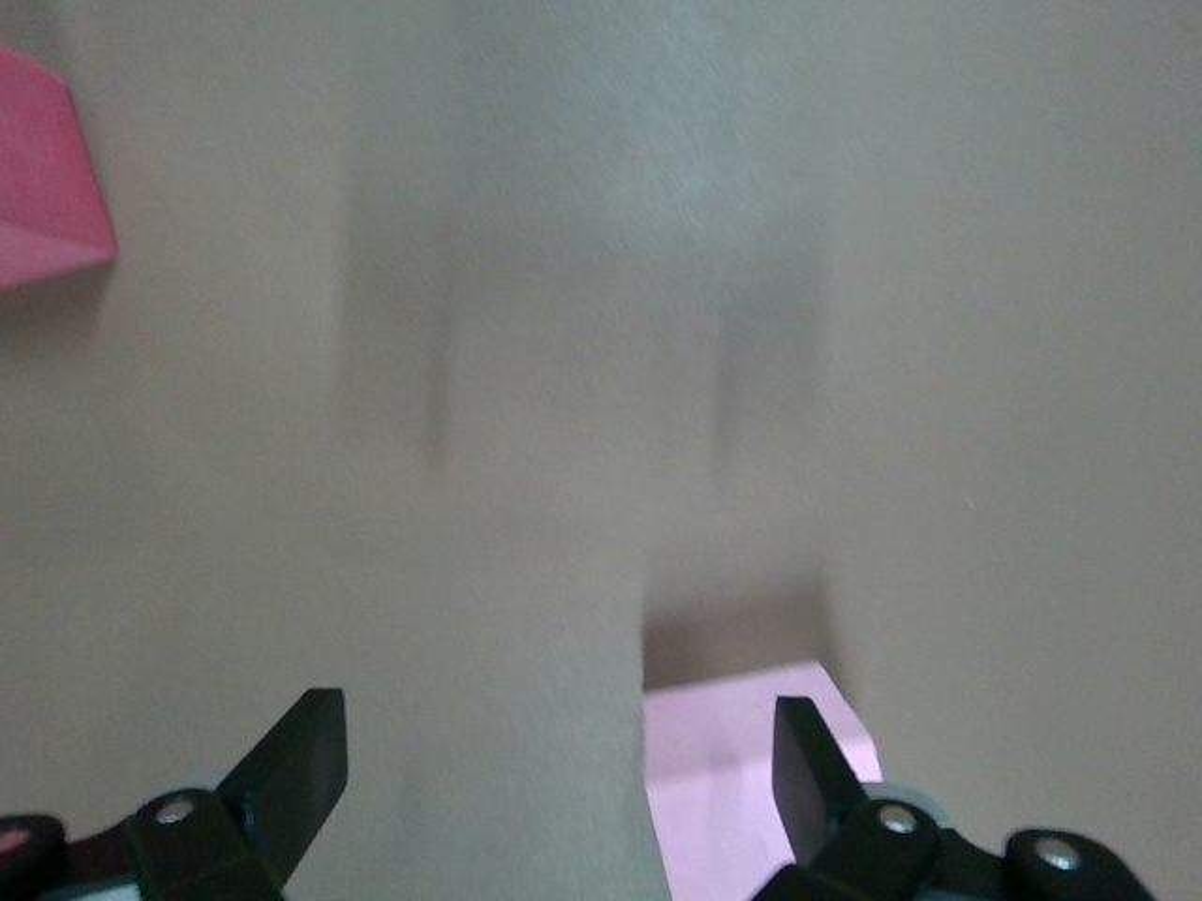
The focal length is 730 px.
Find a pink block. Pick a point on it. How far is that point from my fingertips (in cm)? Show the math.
Where the fingertips would meet: at (561, 733), depth ~ 16.4 cm
Pink block: at (57, 229), depth ~ 22.0 cm
Forward = object depth - fingertip depth = 22.0 - 16.4 = 5.6 cm
Right of the fingertips ~ -15.8 cm
Down from the fingertips ~ -13.2 cm
Total distance = sqrt(forward**2 + right**2 + down**2) = sqrt(5.6**2 + (-15.8)**2 + (-13.2)**2) = 21.3 cm
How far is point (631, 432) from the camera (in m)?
0.249
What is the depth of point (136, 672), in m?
0.259
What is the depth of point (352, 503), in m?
0.252
